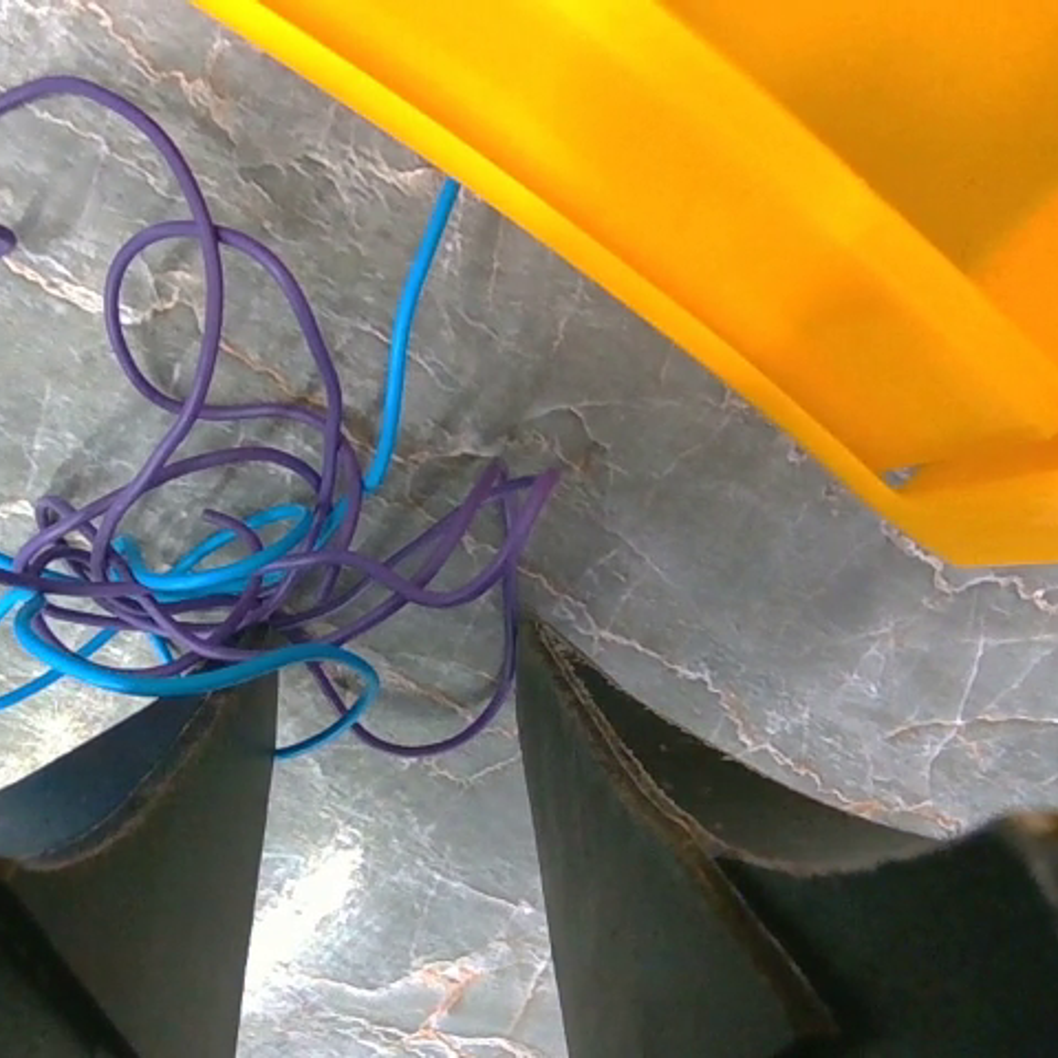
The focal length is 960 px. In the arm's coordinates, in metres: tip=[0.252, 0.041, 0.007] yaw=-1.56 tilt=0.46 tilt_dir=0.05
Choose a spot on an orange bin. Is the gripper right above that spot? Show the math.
Orange bin: pixel (964, 214)
Where the gripper would land: (397, 628)
Offset right in the image ~ 0.072 m
Offset up in the image ~ 0.064 m
Image right, in the arm's axes = (cos(yaw), sin(yaw)) = (cos(-1.56), sin(-1.56)) = (0.011, -1.000)
Image up, in the arm's axes = (-sin(yaw), cos(yaw)) = (1.000, 0.011)
Move = offset right * image right + offset up * image up = 0.072 * (0.011, -1.000) + 0.064 * (1.000, 0.011) = (0.065, -0.071) m
Goal = tip + move = (0.252, 0.041) + (0.065, -0.071) = (0.317, -0.030) m
Length of the move = sqrt(0.065**2 + (-0.071)**2) = 0.096 m
Lined up (within 0.02 m)? 0.096 >= 0.02, so no
